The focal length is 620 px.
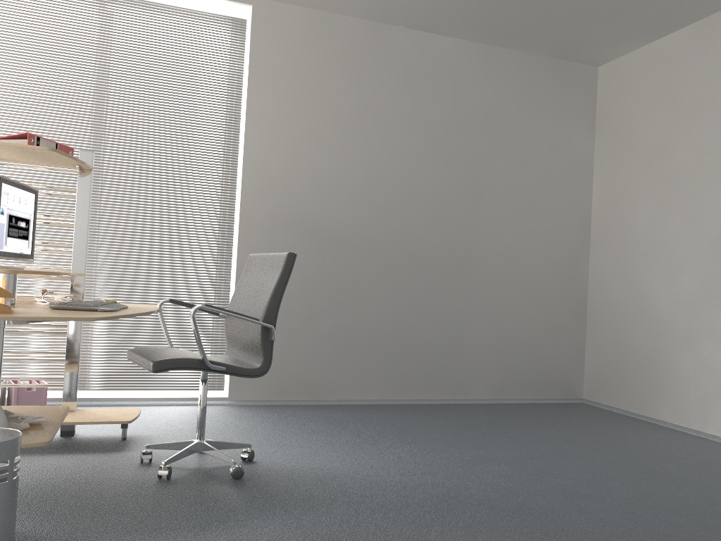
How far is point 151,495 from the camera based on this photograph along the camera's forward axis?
8.37 feet

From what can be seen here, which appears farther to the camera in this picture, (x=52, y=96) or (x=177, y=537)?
(x=52, y=96)

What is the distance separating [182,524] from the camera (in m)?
2.27

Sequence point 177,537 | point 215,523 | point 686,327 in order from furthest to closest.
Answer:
point 686,327, point 215,523, point 177,537

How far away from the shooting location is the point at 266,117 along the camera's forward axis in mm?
4623

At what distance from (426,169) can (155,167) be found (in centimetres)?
208

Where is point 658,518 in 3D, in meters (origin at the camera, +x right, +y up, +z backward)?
(1.25, -1.04, -2.61)

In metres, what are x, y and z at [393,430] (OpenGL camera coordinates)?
(0.21, -1.02, -3.99)

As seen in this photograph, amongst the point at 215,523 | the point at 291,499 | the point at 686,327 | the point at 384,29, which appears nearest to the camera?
the point at 215,523

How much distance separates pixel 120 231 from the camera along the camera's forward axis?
435cm

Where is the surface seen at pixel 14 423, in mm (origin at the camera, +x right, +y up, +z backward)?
(-1311, -578, -2366)

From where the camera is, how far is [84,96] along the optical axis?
4.28 meters

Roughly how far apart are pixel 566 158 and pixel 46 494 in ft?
15.3

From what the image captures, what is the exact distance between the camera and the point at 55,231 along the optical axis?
13.8 ft

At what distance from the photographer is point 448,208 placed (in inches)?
201

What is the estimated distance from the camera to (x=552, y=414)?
4832mm

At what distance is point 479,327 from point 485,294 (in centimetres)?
29

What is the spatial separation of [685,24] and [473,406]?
331 centimetres

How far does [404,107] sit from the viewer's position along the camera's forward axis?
4985mm

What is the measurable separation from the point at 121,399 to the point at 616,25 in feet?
14.9

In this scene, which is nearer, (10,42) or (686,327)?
(10,42)

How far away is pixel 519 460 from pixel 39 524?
235cm

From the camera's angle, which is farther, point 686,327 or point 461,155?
point 461,155
